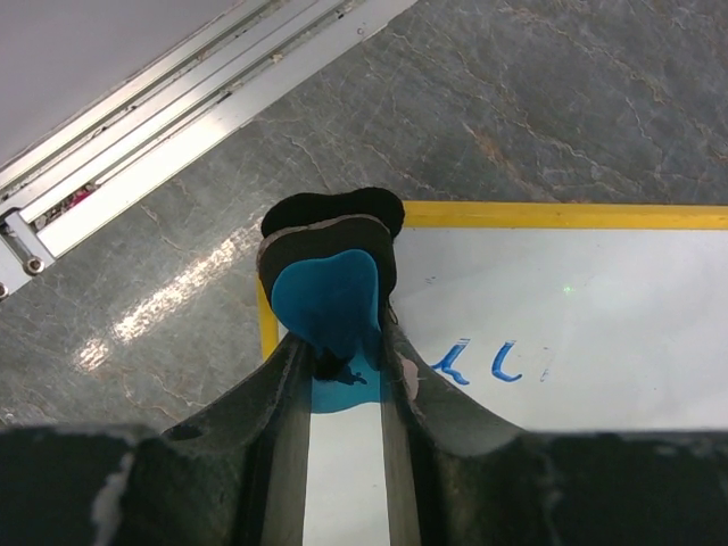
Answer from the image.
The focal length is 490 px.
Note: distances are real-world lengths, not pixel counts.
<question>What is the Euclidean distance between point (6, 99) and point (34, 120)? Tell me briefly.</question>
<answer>Roughly 3.8 cm.</answer>
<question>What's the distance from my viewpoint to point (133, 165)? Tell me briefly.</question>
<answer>Roughly 32.9 cm from the viewpoint.</answer>
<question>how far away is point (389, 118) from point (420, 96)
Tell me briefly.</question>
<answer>~2.6 cm</answer>
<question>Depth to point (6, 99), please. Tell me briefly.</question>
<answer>It's 28.8 cm away.</answer>
